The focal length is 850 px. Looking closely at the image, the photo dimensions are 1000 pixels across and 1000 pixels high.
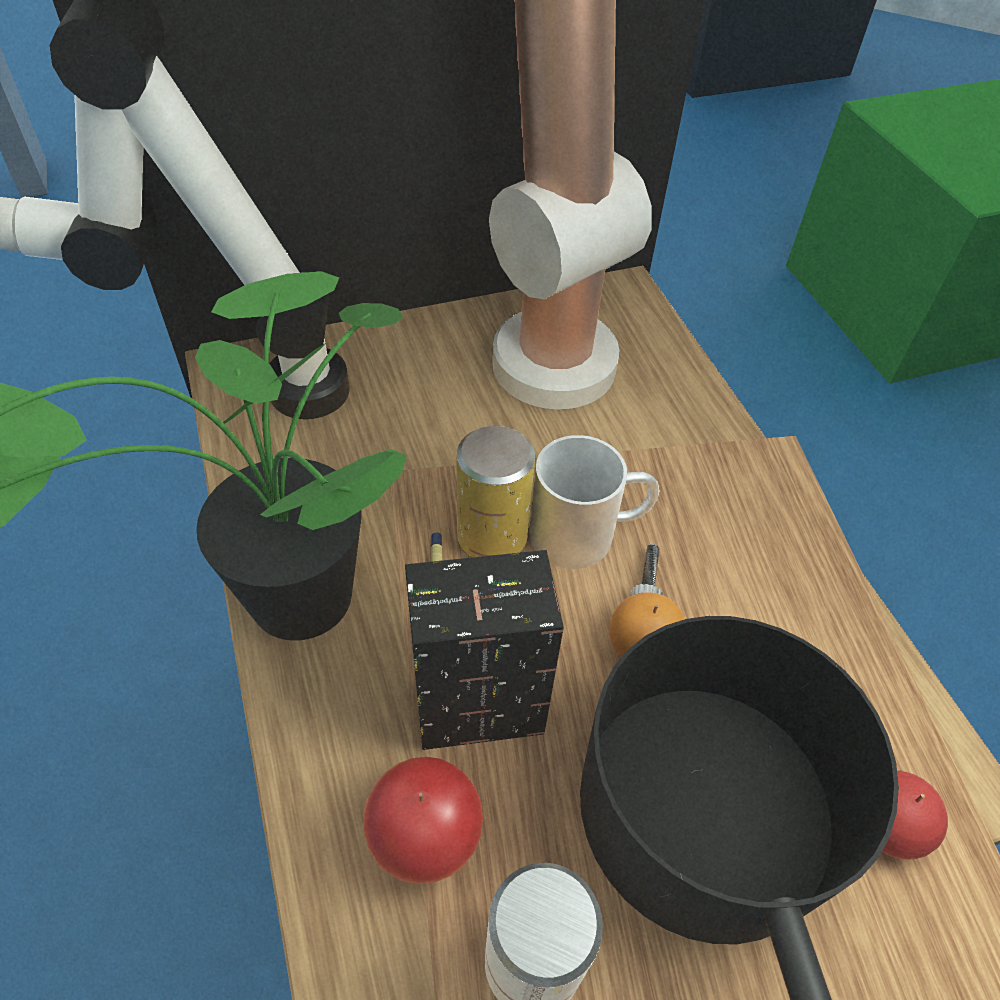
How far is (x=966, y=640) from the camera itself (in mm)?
1503

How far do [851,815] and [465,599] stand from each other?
1.057ft

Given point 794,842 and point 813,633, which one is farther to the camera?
point 813,633

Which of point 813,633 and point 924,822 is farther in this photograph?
point 813,633

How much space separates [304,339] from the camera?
32.24 inches

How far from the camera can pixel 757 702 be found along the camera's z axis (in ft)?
2.286

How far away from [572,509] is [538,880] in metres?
0.310

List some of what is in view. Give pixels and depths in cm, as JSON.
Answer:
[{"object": "mug", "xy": [581, 480], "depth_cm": 80.8}, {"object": "can", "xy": [541, 934], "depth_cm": 48.6}]

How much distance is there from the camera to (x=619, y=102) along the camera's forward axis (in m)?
0.899

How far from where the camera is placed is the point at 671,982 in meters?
0.582

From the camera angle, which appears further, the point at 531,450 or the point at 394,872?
the point at 531,450

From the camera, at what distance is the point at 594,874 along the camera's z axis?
24.56 inches

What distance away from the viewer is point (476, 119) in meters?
0.861

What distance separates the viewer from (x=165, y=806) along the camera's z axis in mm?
1278

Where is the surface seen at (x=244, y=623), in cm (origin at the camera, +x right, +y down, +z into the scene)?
(-22.2, 10.8, 74.4)

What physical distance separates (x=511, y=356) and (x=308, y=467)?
43.5 cm

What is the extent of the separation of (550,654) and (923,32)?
340.4 cm

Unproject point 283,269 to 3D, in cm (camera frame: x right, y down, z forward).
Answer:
(-19.8, -21.1, 78.2)
